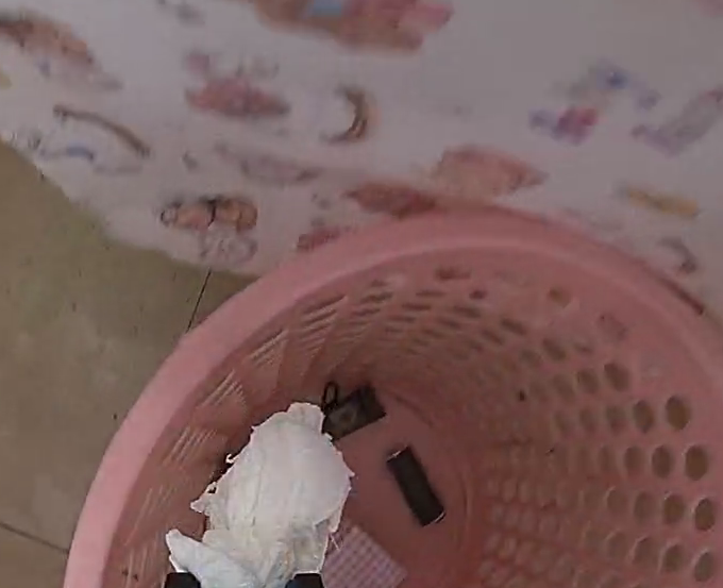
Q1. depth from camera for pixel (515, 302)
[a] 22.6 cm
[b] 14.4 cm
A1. [a]

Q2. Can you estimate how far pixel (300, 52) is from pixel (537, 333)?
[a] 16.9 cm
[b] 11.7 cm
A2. [a]

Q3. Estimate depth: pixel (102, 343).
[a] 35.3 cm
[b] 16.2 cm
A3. [a]

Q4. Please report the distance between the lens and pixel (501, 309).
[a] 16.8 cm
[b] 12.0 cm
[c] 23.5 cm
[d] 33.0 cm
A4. [c]

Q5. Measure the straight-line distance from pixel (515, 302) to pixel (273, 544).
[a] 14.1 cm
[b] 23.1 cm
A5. [a]

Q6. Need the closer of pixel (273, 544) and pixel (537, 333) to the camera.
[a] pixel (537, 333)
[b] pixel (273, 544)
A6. [b]

